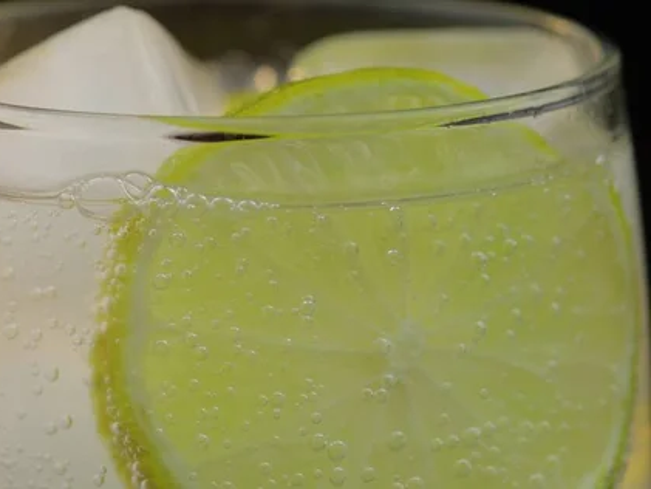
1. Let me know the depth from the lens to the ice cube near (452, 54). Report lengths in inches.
Roughly 6.4 inches.
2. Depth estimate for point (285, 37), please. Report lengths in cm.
Its depth is about 17.4 centimetres.
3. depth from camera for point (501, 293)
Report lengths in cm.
11.8 centimetres.
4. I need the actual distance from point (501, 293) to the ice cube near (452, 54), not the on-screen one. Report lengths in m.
The distance is about 0.049 metres.
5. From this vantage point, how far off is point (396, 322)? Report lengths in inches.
It's about 4.5 inches away.
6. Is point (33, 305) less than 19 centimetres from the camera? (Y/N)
Y
